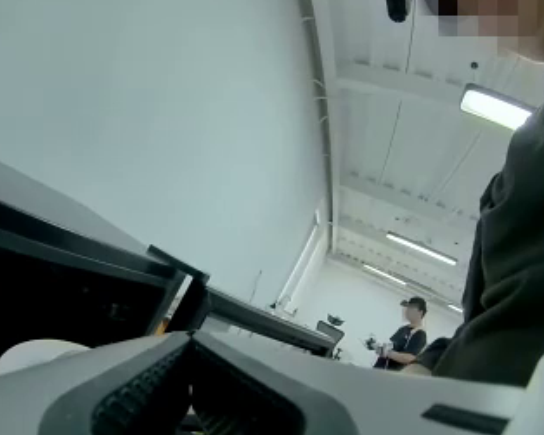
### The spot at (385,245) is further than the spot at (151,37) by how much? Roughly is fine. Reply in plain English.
My estimate is 3.8 m.

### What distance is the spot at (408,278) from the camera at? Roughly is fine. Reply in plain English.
I'd say 4.7 m.

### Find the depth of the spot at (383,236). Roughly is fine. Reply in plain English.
4.4 m.

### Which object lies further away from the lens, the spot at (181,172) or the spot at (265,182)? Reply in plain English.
It would be the spot at (265,182).

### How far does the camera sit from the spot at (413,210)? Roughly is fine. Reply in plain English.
Somewhere near 3.3 m.

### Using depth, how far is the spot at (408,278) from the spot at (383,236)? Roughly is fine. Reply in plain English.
It comes to 1.0 m.

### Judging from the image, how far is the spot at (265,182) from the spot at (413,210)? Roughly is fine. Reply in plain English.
Around 2.4 m.

